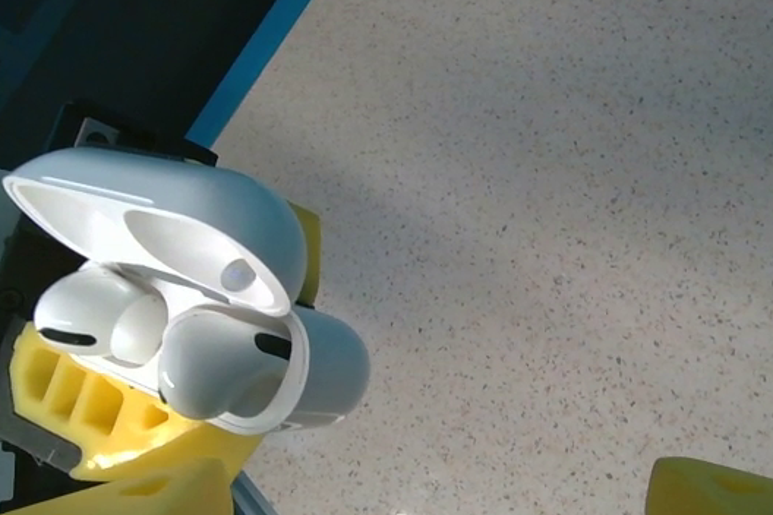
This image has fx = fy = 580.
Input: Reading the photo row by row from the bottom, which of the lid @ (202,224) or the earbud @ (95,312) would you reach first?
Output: the earbud
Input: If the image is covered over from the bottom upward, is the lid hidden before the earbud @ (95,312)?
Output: no
